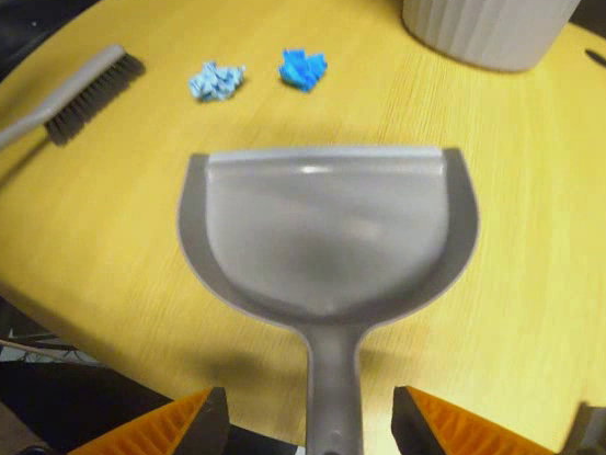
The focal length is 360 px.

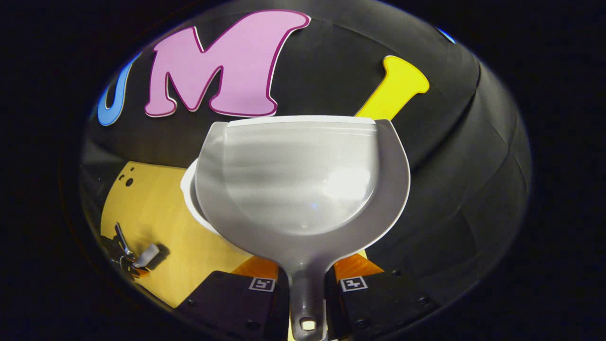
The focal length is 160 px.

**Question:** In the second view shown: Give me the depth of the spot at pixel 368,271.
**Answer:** around 75 mm

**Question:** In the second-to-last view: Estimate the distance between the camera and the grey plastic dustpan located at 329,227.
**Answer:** around 246 mm

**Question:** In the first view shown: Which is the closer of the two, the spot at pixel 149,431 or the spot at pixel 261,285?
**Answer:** the spot at pixel 149,431

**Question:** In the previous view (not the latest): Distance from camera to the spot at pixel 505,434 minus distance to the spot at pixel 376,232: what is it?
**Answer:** around -158 mm

